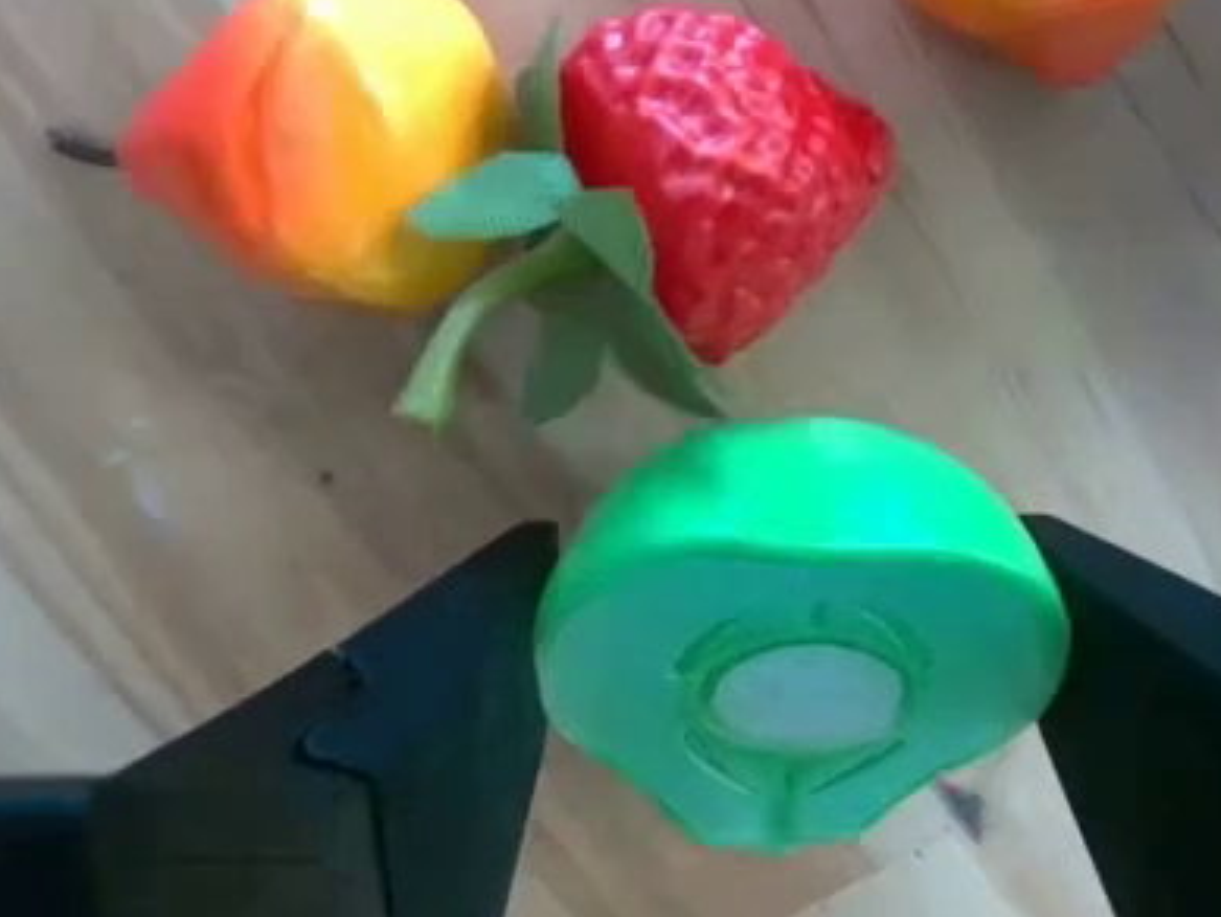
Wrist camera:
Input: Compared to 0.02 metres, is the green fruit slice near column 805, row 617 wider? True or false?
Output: true
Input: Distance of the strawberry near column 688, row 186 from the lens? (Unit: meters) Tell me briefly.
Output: Approximately 0.081 metres.
